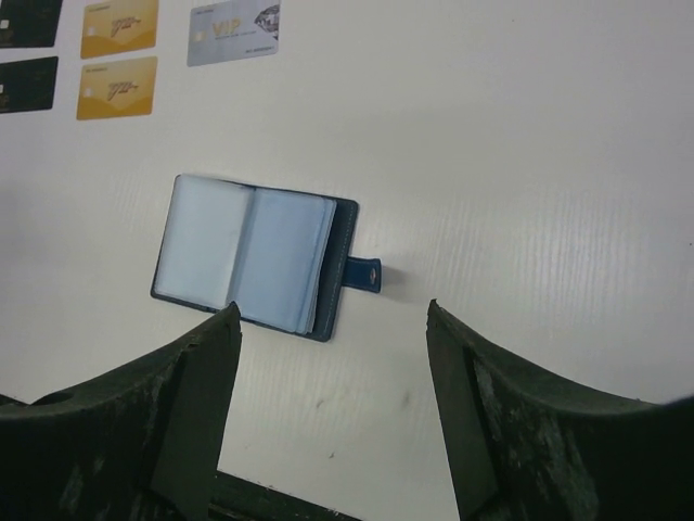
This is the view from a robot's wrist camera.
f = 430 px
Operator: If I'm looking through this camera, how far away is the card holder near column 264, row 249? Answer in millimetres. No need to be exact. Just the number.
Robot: 313
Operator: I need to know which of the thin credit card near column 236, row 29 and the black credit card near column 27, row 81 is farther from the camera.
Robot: black credit card
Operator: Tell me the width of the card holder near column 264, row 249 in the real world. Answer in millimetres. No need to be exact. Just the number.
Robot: 101
